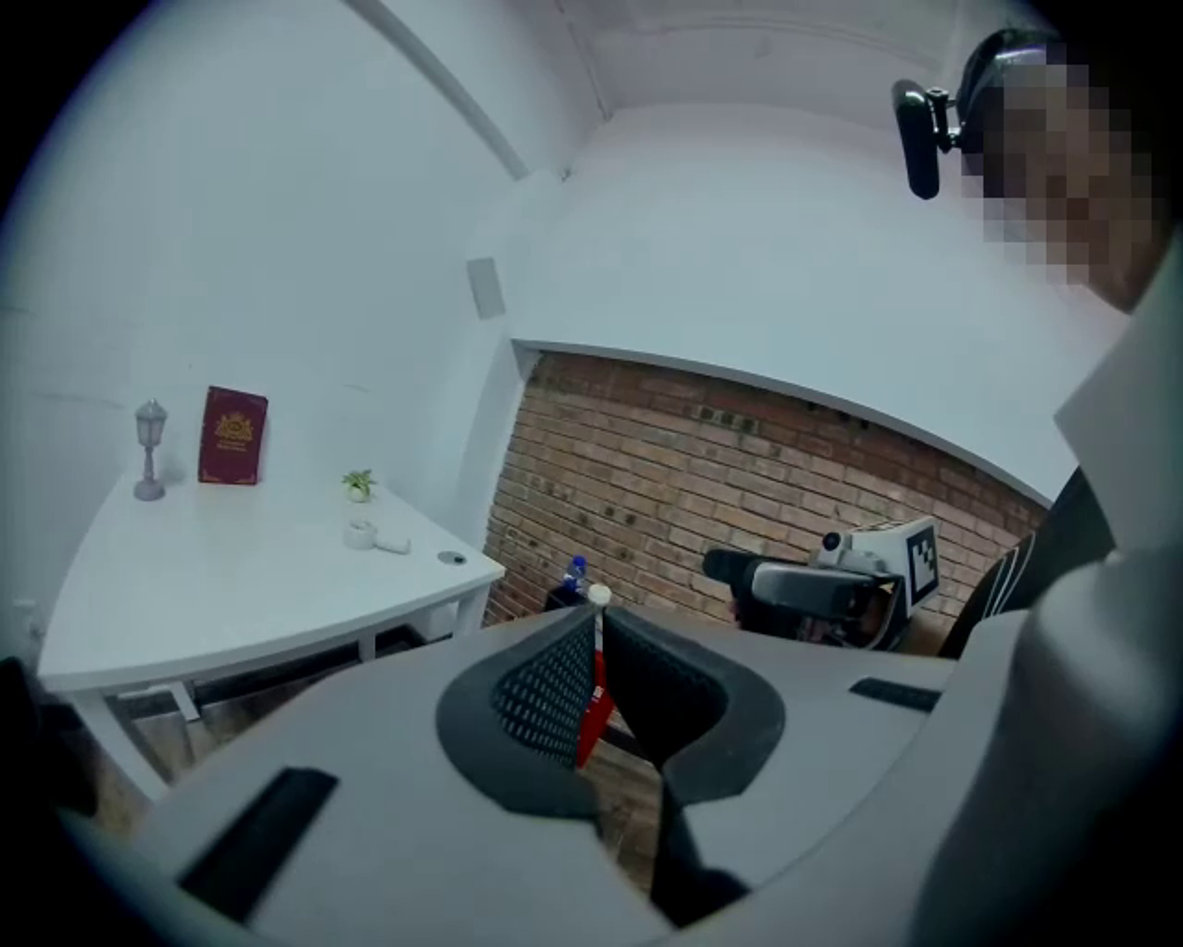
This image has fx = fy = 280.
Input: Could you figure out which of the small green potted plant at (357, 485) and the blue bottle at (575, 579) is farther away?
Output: the blue bottle
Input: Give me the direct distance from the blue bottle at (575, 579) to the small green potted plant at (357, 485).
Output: about 70.4 centimeters
